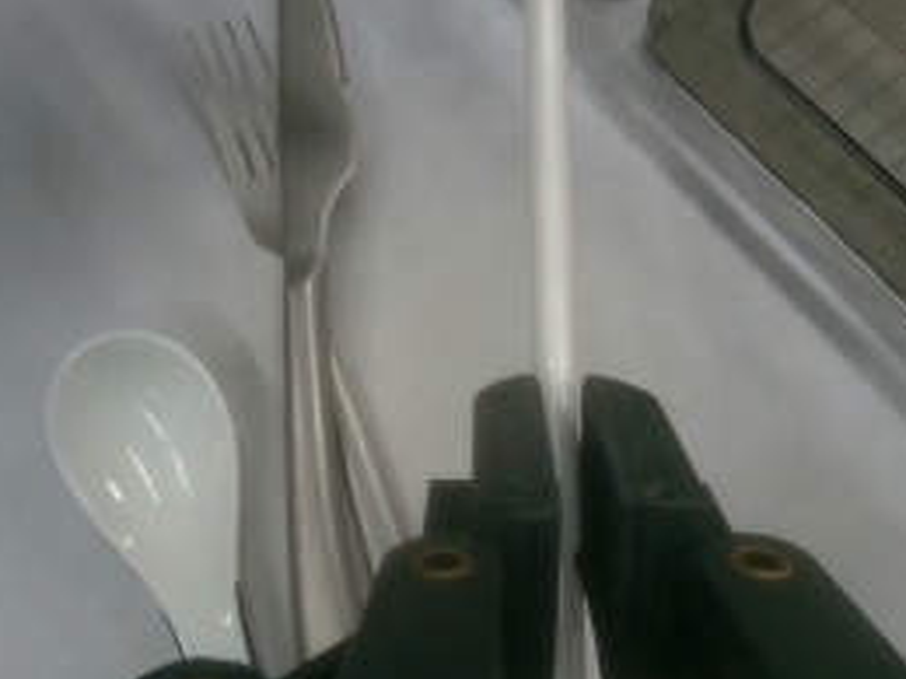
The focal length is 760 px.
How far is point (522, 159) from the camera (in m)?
0.219
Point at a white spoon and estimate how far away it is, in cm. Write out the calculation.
Location: (134, 414)
Edge pixels: (81, 502), (235, 493)
Size in pixels = sqrt((235 - 81)^2 + (502 - 493)^2) = 154 px
True size ≈ 3.7 cm
Distance from the camera = focal length * true size / size in pixels = 760 * 3.7 / 154 = 18.3 cm
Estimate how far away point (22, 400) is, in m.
0.204
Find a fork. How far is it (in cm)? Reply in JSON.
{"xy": [341, 551], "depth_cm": 18.4}
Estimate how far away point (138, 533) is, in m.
0.182
